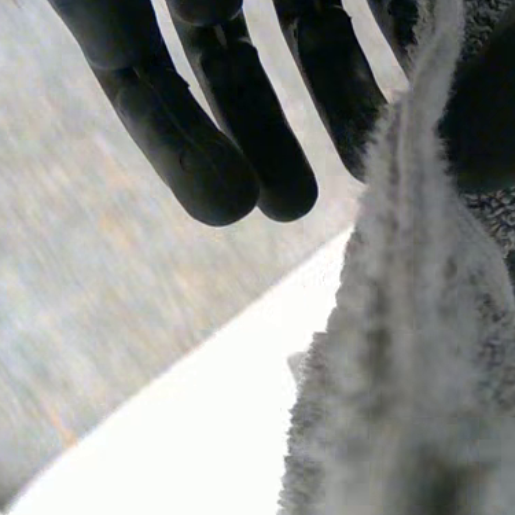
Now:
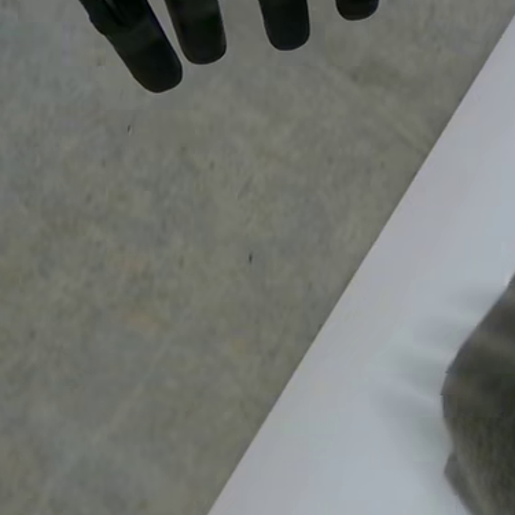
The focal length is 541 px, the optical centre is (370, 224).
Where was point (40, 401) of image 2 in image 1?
[7, 269]
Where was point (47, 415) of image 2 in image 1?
[9, 283]
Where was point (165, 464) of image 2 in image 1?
[95, 359]
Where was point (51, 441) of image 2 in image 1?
[6, 305]
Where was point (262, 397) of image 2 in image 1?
[198, 332]
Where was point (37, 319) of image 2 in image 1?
[27, 199]
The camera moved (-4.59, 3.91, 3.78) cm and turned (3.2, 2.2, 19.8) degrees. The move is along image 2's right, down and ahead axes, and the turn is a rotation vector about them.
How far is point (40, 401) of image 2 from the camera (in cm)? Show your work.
Match in image 1: (7, 269)
Lens distortion: small
Without the rotation = (7, 269) rotated by (-3.2, -2.2, -19.8) degrees = (15, 430)
Shift in y = 430 − 401 = 29 px
Pixels from centre = 430 − 224 = 206 px
Depth = (focal length × move down − pixels from centre × move ahead) / shift = (541 × 3.91 − 206 × 3.78) / 29 = (2115.31 − 778.68) / 29 = 1336.63 / 29 = 46.1 cm
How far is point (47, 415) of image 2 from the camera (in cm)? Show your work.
Match in image 1: (9, 283)
Lens distortion: small
Without the rotation = (9, 283) rotated by (-3.2, -2.2, -19.8) degrees = (22, 443)
Shift in y = 443 − 415 = 28 px
Pixels from centre = 443 − 224 = 219 px
Depth = (focal length × move down − pixels from centre × move ahead) / shift = (541 × 3.91 − 219 × 3.78) / 28 = (2115.31 − 827.82) / 28 = 1287.49 / 28 = 46.0 cm
